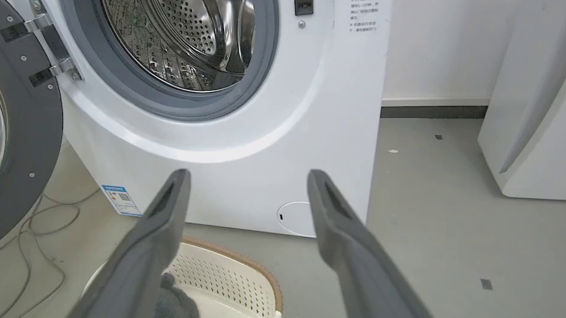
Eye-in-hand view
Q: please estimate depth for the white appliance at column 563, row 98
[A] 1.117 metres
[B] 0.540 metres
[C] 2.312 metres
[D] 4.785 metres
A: [B]
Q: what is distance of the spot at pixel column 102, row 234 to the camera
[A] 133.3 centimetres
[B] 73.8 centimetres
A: [B]
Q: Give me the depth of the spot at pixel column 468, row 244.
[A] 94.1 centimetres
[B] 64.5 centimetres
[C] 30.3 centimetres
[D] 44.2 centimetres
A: [B]
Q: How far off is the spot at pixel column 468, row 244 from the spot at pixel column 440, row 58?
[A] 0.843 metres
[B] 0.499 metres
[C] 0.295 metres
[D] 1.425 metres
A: [B]
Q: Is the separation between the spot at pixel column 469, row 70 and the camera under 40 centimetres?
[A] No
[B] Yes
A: [A]
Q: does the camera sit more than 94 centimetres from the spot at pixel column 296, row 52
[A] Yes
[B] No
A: [B]
